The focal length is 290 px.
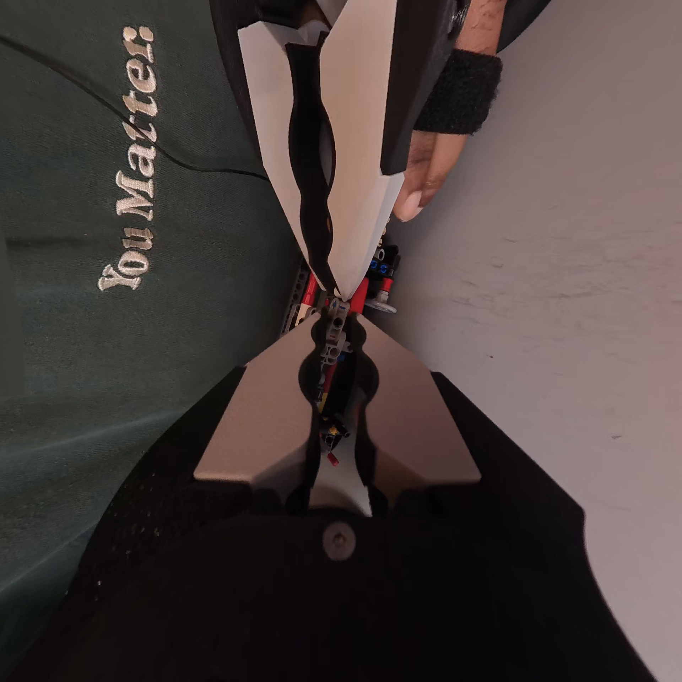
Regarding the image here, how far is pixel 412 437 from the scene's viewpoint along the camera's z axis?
2.85 inches

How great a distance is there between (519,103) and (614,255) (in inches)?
4.35

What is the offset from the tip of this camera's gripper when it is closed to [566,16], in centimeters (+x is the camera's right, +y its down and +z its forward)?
(12.5, -16.6, 0.6)

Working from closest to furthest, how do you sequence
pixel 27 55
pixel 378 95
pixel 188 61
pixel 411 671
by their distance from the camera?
pixel 411 671 < pixel 378 95 < pixel 27 55 < pixel 188 61

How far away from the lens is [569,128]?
0.15 metres

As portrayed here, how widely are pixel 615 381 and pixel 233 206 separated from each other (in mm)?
215

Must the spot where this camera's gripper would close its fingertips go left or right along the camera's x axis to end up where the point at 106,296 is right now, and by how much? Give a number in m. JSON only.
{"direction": "left", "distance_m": 0.116}

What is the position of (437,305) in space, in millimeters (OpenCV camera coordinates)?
(62, -23, 186)

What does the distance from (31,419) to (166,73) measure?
177mm

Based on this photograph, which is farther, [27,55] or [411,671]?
[27,55]

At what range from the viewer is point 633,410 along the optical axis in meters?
0.12

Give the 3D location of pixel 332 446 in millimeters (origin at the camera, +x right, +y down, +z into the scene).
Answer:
(-6, 76, 205)

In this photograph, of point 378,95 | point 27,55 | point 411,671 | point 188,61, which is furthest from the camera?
point 188,61

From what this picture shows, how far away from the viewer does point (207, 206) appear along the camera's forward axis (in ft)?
0.54

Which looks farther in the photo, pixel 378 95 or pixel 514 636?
pixel 378 95

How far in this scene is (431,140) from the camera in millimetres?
116

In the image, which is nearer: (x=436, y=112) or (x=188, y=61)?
(x=436, y=112)

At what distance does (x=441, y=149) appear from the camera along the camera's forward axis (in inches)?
4.63

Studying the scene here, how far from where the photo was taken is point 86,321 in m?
0.14

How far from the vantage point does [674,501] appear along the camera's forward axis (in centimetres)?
10.7

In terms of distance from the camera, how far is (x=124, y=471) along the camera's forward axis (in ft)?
0.55

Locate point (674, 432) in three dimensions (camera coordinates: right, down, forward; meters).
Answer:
(0.128, 0.035, 0.109)

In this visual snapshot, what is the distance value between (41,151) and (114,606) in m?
0.17

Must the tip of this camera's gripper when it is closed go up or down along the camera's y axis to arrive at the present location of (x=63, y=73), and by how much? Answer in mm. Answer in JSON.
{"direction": "up", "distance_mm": 96}

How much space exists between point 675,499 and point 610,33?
0.22 meters

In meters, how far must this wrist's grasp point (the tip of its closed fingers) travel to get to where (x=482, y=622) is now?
0.13

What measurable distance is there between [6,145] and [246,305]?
0.12 meters
